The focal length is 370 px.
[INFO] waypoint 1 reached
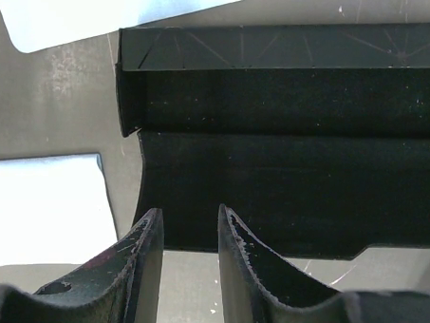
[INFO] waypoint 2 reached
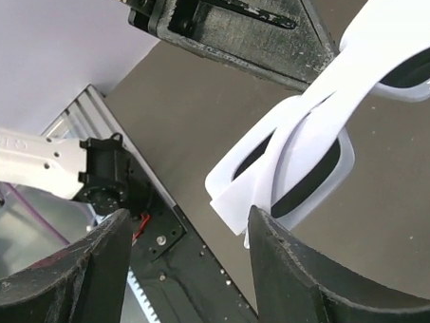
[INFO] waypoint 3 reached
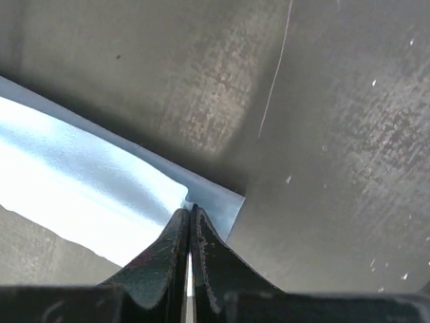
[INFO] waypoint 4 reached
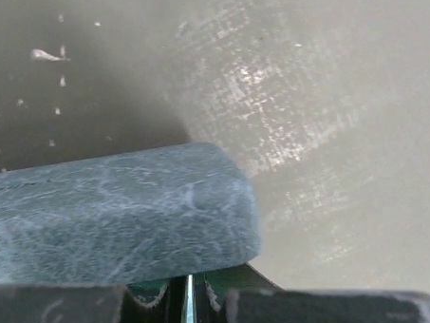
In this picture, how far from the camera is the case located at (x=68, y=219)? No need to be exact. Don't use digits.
eighty-six millimetres

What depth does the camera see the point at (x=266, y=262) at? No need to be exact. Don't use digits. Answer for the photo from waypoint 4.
one hundred seventy-three millimetres

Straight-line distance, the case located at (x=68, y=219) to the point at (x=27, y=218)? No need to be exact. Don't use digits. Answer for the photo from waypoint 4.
ten millimetres

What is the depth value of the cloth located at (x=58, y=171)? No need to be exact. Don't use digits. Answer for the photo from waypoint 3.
one hundred sixty-five millimetres

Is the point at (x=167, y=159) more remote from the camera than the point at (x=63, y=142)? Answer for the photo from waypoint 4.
no

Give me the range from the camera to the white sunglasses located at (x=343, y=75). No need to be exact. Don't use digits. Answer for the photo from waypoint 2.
one hundred thirty-three millimetres

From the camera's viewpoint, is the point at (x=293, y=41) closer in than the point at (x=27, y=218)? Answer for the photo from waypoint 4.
no

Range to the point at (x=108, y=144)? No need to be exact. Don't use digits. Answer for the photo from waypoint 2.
four hundred ninety-five millimetres

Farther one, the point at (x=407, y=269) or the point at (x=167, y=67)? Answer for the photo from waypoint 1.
the point at (x=407, y=269)

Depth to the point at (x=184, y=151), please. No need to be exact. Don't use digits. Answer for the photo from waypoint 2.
five hundred ninety-seven millimetres

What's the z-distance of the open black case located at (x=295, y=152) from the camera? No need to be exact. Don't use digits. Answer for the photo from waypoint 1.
one hundred ninety-three millimetres

